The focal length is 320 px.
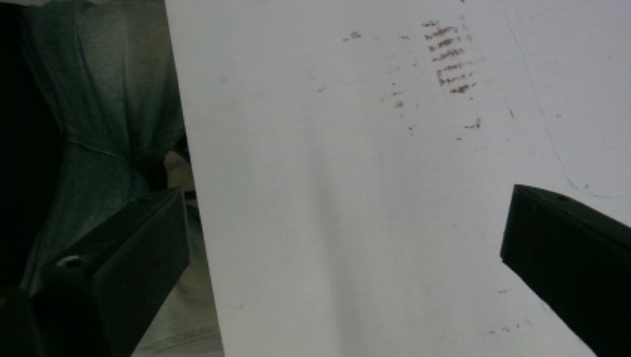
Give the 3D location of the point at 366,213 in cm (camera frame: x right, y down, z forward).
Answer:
(4.2, 2.9, 26.3)

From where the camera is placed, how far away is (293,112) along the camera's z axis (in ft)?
0.911

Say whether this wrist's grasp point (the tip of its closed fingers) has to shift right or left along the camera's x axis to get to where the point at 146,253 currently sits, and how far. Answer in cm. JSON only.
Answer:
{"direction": "left", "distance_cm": 4.6}

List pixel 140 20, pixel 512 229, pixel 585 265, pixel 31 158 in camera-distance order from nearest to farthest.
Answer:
1. pixel 585 265
2. pixel 512 229
3. pixel 31 158
4. pixel 140 20

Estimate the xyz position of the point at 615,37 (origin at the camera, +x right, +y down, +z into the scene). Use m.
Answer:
(0.263, -0.123, 0.282)

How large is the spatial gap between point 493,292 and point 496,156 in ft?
0.358

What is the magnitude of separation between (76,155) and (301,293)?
316mm

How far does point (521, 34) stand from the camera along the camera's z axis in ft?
0.933

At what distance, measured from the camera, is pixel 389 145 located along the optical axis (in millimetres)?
272

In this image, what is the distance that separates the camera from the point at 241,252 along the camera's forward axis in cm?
26.1

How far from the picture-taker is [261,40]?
28.8cm

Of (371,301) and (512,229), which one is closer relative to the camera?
(512,229)

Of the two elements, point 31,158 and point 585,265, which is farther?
point 31,158

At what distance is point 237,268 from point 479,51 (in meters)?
0.278

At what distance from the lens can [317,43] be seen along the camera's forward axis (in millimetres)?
287

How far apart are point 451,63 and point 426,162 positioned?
0.093 m

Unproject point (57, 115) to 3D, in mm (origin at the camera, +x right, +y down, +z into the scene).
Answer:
(-296, -72, 369)

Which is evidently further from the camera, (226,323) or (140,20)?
(140,20)

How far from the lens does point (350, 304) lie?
0.828 ft

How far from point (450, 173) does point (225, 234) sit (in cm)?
19.1

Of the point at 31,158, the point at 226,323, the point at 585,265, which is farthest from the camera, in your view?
the point at 31,158

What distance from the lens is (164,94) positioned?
0.431m

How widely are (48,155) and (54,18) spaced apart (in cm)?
18.6

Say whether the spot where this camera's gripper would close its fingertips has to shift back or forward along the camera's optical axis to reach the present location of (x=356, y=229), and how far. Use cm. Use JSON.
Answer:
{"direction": "forward", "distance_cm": 14.9}

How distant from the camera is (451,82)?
10.98 inches

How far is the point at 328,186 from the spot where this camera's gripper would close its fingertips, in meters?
0.155

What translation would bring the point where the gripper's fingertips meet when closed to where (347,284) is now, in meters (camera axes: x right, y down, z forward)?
(0.017, 0.078, 0.142)
